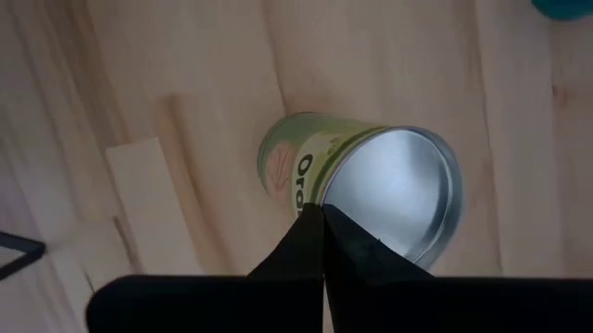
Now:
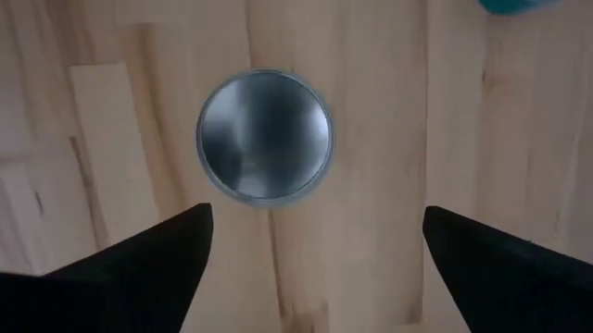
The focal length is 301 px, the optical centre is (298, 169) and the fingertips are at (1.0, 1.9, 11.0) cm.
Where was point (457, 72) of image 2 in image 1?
[520, 91]
